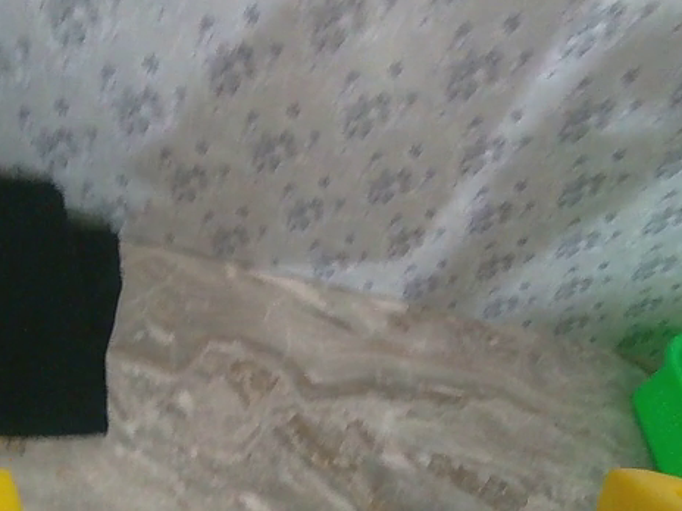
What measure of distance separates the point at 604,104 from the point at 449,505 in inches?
15.43

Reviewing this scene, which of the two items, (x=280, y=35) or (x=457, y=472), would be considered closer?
(x=280, y=35)

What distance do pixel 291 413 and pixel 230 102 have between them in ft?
0.95

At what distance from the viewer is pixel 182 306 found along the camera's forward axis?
562 millimetres

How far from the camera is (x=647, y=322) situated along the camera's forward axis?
77.6cm

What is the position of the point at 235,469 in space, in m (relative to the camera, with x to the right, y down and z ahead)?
(-0.092, 0.187, 0.489)

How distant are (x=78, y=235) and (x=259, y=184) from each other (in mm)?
174

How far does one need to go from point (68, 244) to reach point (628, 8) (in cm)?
46.8

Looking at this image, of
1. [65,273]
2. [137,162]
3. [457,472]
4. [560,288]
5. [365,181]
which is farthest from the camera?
[560,288]

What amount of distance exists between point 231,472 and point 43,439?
0.16 m

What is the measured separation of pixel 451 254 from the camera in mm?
636

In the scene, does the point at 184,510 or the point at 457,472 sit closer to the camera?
the point at 184,510

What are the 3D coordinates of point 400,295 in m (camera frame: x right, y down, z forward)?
(0.070, 0.048, 0.691)

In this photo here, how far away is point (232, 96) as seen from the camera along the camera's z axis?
45.8 cm

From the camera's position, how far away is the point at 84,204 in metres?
0.54

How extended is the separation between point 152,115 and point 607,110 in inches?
14.79

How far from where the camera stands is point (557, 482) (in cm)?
64.4

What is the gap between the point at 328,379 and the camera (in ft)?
1.93

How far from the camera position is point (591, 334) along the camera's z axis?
79.3cm

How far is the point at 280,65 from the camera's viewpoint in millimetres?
441

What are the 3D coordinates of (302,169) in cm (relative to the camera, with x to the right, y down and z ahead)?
(-3.6, -7.7, 52.5)

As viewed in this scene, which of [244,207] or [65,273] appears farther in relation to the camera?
[244,207]

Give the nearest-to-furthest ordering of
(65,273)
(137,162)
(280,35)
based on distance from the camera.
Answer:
(280,35) → (65,273) → (137,162)
